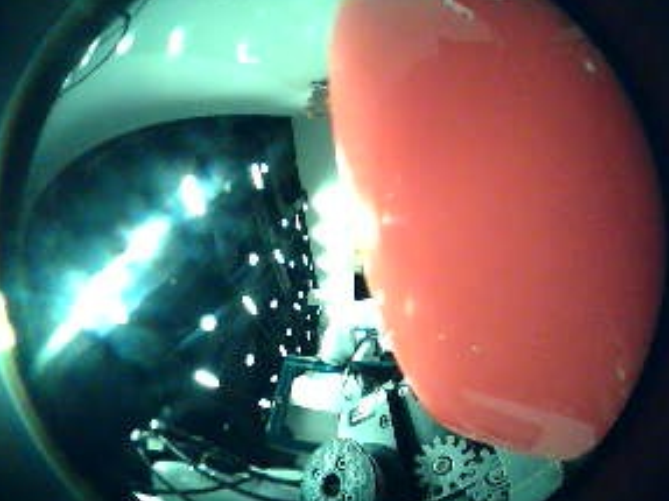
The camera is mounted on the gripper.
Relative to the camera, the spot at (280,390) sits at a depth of 0.55 metres.
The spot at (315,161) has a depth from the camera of 4.85 metres.
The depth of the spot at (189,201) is 2.05 metres.
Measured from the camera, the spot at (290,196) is 4.97 metres away.
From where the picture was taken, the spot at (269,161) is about 3.93 metres away.
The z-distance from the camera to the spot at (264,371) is 4.05 metres.
